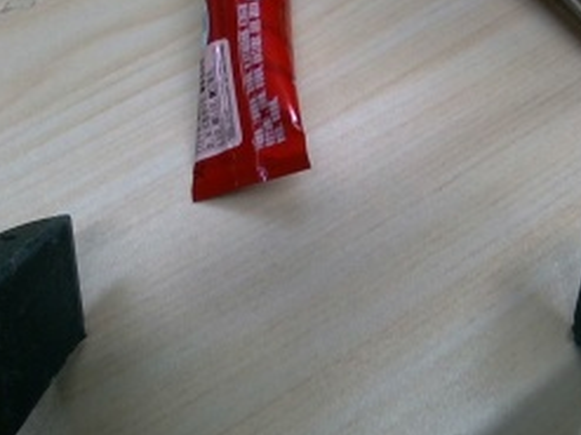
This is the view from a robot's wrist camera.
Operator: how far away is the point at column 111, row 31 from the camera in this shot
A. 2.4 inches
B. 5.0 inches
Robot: B
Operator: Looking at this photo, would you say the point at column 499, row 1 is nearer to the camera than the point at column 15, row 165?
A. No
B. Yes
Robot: A
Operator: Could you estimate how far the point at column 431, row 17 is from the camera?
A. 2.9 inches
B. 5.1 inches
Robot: B
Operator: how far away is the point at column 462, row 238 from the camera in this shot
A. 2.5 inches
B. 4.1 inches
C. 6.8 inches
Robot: B
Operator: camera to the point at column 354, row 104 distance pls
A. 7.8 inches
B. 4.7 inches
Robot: B
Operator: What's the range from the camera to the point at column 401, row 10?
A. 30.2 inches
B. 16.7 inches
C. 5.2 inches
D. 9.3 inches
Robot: C
